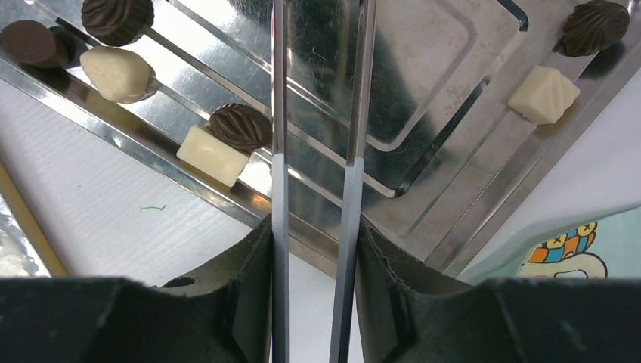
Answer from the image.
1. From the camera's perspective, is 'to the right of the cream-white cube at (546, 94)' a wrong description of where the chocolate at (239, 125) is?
Yes.
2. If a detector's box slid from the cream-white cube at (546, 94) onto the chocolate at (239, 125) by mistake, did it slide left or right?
Left.
